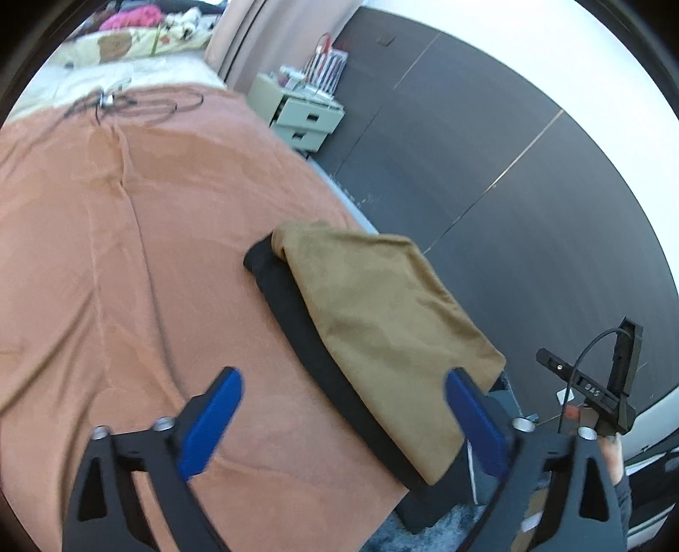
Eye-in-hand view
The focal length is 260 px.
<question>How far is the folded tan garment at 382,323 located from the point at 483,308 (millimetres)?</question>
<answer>I get 1012 millimeters.</answer>
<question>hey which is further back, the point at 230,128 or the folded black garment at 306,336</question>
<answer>Probably the point at 230,128.</answer>
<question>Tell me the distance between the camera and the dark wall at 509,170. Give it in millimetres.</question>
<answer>Its depth is about 836 millimeters.</answer>
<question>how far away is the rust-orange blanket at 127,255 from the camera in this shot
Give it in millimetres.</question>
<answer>218 millimeters, roughly.</answer>
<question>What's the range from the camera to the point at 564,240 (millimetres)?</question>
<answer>762 millimeters or so.</answer>
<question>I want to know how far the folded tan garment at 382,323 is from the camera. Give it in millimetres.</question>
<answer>About 297 millimeters.</answer>
